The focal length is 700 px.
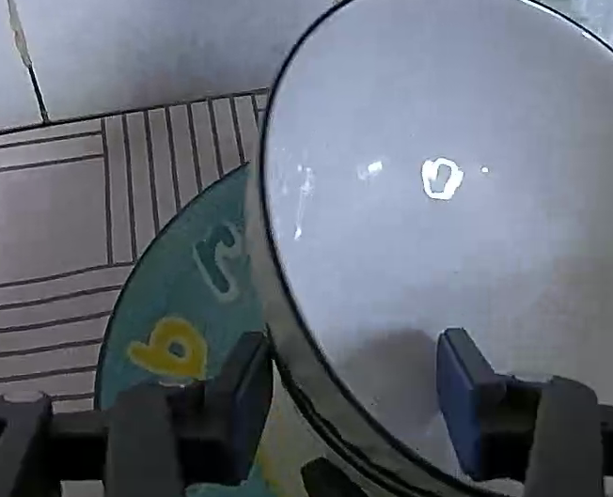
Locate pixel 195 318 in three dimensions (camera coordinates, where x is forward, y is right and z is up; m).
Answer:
(0.225, -0.036, -0.023)

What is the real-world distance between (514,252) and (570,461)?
110 mm

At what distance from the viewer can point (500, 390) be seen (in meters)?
0.11

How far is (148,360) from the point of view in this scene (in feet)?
0.68

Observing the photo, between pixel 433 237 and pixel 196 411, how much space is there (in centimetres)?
9.4

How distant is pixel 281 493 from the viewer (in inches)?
7.93

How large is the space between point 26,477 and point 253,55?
289 millimetres

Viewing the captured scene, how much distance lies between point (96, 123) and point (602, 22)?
24.4 centimetres

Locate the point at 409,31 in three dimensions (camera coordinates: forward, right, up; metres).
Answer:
(0.159, 0.024, 0.051)

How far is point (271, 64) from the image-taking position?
13.63 inches

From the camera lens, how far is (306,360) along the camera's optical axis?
11.8 cm

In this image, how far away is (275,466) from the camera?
206mm

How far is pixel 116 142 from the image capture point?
323 mm

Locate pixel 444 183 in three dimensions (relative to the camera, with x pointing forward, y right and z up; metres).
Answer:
(0.179, 0.036, 0.017)

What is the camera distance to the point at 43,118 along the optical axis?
13.27 inches

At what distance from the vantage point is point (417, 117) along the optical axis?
0.17m
